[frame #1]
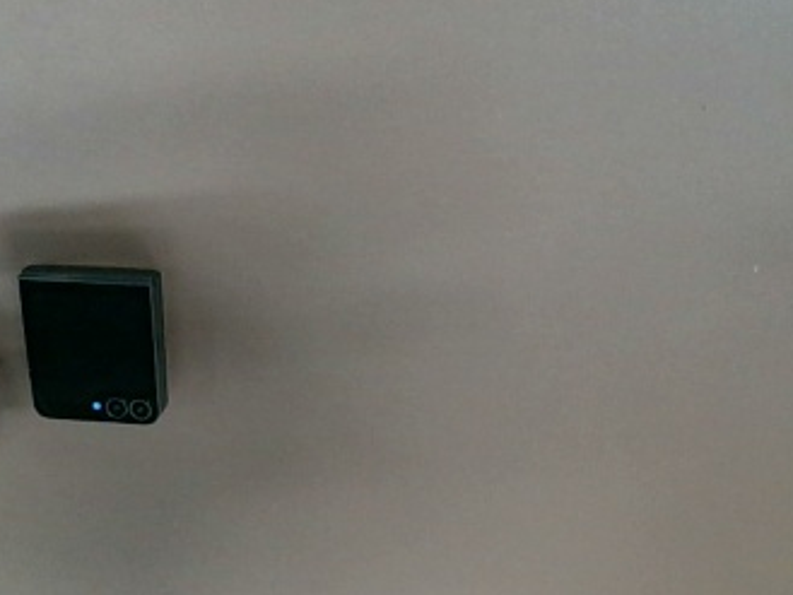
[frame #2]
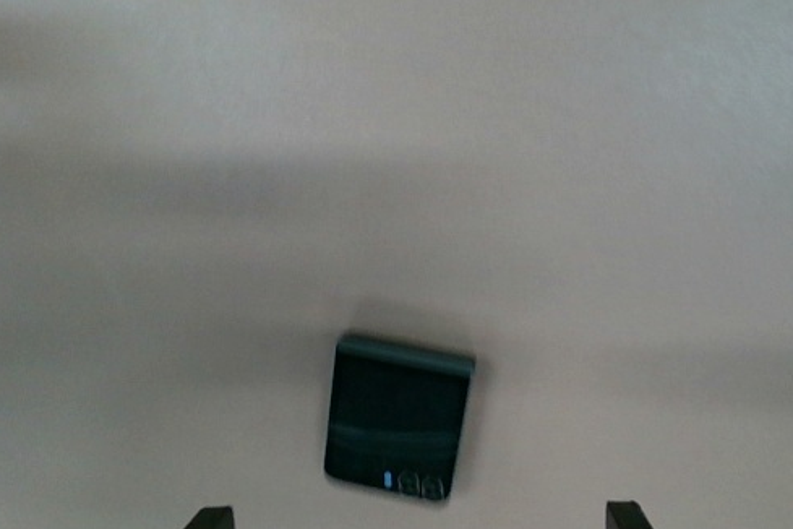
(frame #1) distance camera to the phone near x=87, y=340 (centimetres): 49
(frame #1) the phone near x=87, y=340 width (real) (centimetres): 7
